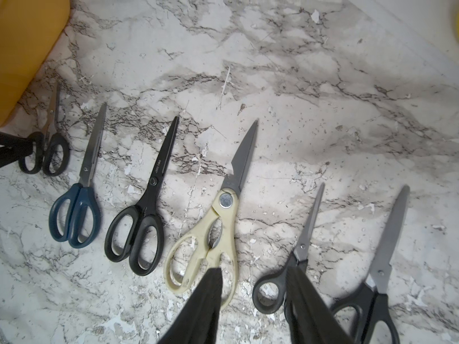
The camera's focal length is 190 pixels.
Operator: vertical gripper-frame offset to the long black scissors at pixel <368, 300>?
Robot: 96 mm down in the tool frame.
Operator: Operator check: the blue handle at pixel <85, 201> left or right of TCP?
Robot: The answer is left.
Operator: How much does the wrist need to advance for the fingertips to be even with the long black scissors at pixel <368, 300>?
Robot: About 51 mm along the axis.
Operator: How far does the camera sit from the blue handle at pixel <85, 201>?
Robot: About 235 mm.
Operator: Q: lateral offset of the long black scissors at pixel <368, 300> from the end effector's fingertips.
Robot: It's 113 mm to the right.
